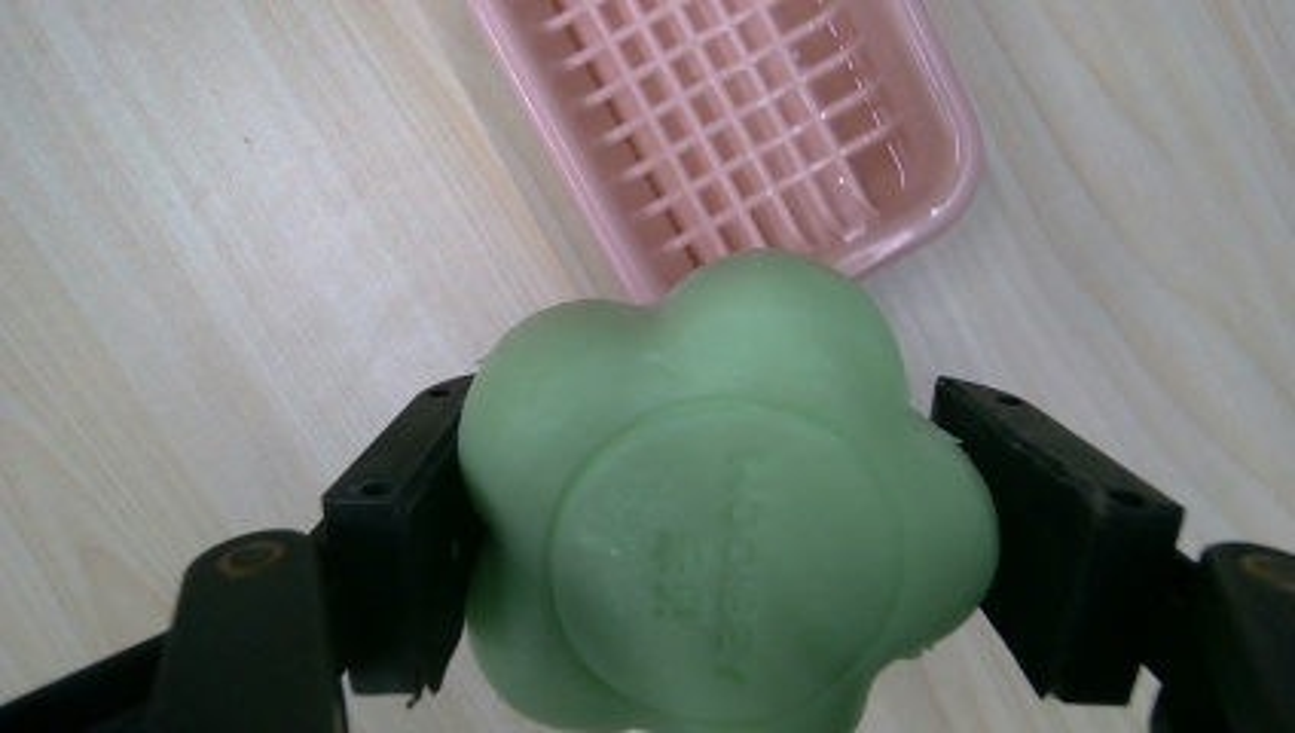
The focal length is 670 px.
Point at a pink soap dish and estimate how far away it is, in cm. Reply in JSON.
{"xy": [734, 129], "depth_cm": 15.8}
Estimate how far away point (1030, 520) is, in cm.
7.4
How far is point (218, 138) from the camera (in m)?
0.175
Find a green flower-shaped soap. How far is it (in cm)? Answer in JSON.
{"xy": [725, 499], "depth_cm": 6.6}
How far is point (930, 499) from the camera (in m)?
0.070
